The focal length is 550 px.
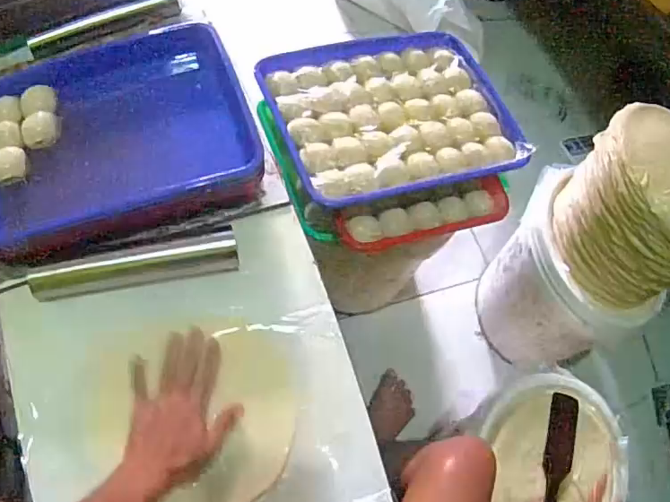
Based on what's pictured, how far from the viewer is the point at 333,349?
61.7 centimetres

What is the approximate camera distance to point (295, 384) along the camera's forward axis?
1.955 ft

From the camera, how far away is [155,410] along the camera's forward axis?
21.44 inches

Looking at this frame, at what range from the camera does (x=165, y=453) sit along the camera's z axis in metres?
0.52

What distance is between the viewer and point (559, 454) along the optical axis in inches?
28.48

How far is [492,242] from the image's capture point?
1.31m

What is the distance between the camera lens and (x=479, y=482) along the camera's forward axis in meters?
0.58

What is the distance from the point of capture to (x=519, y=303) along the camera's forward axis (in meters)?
1.00

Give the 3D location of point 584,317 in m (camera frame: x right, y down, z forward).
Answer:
(0.440, 0.090, 0.884)

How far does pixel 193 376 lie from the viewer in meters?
0.57
